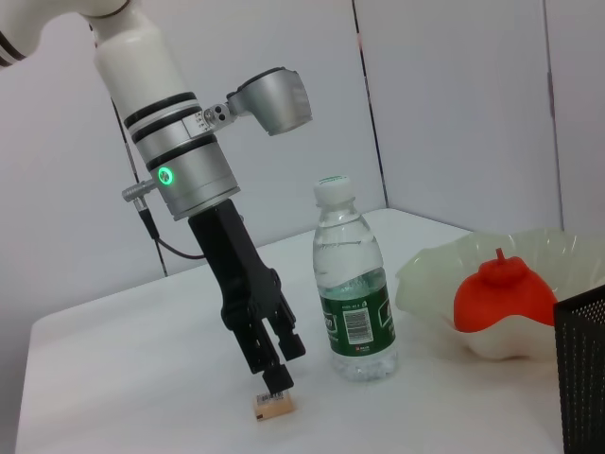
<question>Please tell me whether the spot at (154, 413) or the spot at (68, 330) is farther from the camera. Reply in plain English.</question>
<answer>Depth comparison of the spot at (154, 413) and the spot at (68, 330): the farther is the spot at (68, 330).</answer>
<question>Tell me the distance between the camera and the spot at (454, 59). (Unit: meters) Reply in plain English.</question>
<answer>The distance between the camera and the spot at (454, 59) comes out to 0.740 m.</answer>
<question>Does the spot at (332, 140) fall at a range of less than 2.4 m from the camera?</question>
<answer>yes</answer>
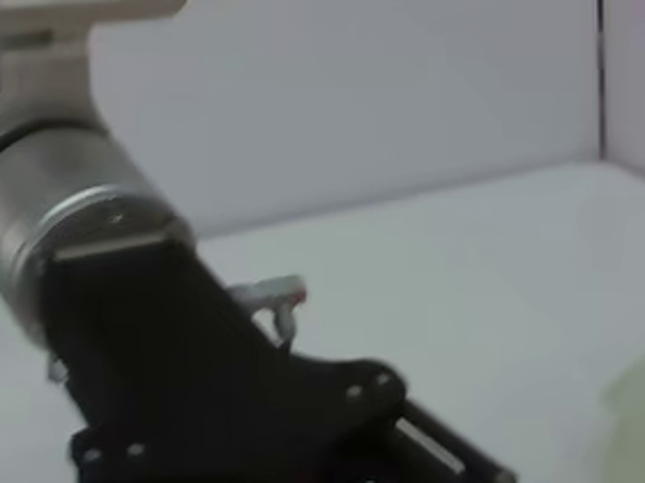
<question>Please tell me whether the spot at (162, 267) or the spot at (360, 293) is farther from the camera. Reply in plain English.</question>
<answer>Depth comparison of the spot at (162, 267) and the spot at (360, 293): the farther is the spot at (360, 293).</answer>
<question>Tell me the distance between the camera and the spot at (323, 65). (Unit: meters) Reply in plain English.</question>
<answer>The distance between the camera and the spot at (323, 65) comes out to 0.897 m.</answer>
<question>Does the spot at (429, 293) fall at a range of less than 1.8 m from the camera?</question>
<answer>yes</answer>
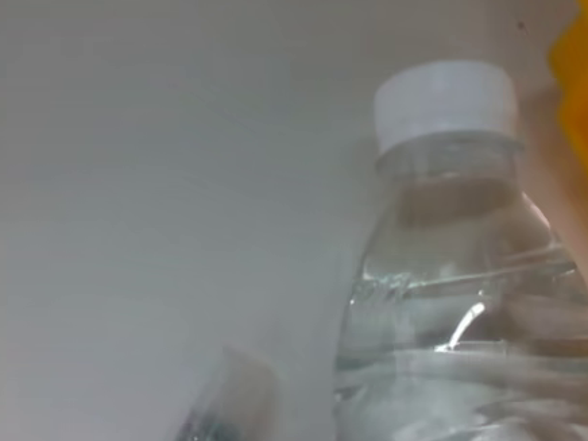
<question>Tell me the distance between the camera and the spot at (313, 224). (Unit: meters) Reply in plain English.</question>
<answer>The distance between the camera and the spot at (313, 224) comes out to 0.211 m.</answer>
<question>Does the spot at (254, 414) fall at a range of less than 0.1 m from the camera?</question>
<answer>no</answer>
